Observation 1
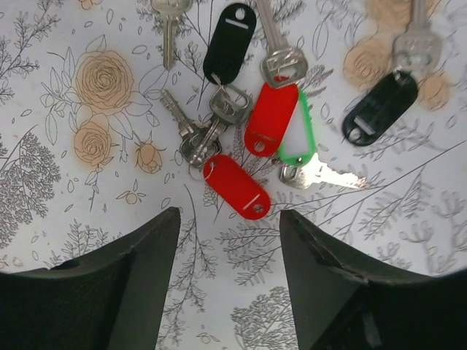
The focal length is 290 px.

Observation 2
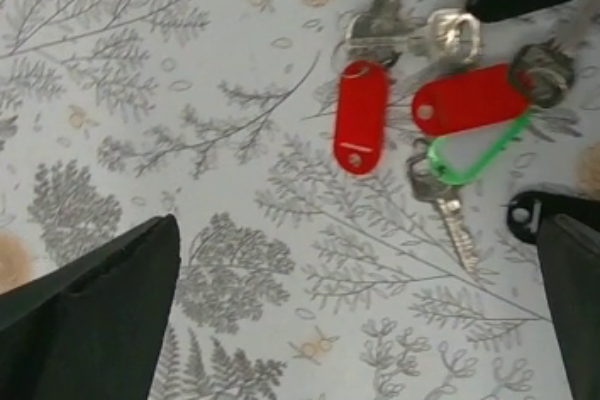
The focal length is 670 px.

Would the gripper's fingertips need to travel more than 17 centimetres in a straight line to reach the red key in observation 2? No.
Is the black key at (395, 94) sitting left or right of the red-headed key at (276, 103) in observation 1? Right.
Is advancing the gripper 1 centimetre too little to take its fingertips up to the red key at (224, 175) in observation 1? Yes.
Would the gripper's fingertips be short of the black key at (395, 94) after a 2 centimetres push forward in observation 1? Yes.
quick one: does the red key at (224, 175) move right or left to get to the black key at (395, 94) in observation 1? Right.
